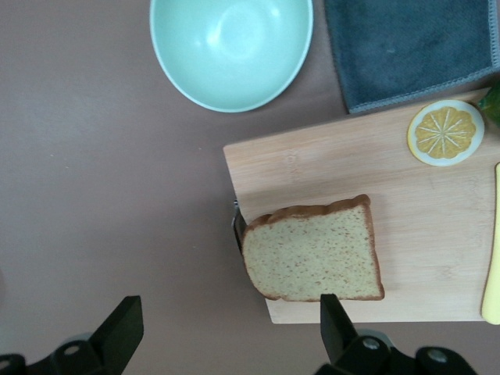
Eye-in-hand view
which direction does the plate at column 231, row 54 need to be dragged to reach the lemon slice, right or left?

right

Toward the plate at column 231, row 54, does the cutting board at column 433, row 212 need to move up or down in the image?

up

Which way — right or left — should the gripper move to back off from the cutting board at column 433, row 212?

left

